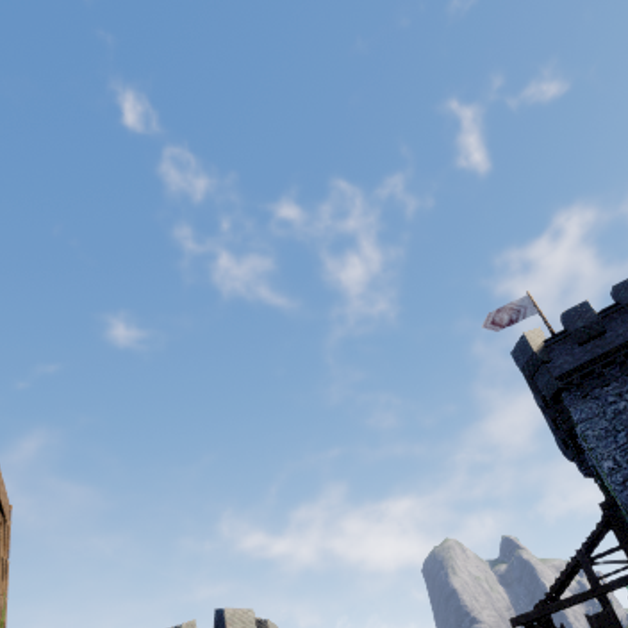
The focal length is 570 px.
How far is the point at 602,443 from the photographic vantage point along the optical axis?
69.6 ft

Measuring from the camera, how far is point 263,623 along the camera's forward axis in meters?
26.0

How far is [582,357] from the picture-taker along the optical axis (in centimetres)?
2346

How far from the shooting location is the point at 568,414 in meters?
23.7

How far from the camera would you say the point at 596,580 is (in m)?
21.2

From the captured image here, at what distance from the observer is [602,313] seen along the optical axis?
957 inches
